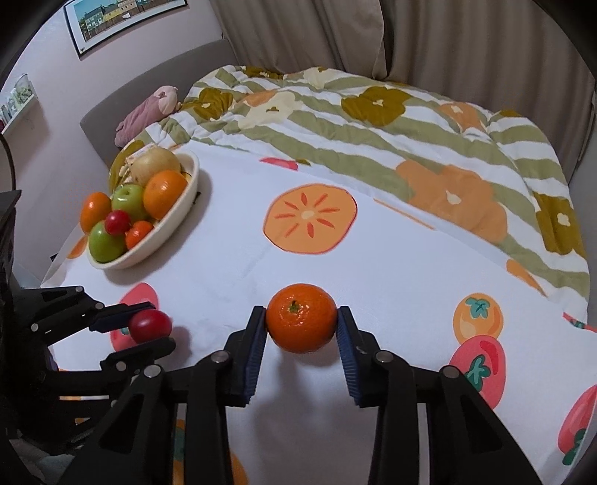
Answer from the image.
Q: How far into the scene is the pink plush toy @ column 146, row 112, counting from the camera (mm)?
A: 745mm.
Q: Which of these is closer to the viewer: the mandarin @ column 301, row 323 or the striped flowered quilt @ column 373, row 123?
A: The mandarin.
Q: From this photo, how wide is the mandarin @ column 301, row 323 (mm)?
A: 34mm.
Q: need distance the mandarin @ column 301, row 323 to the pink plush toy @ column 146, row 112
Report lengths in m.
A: 1.201m.
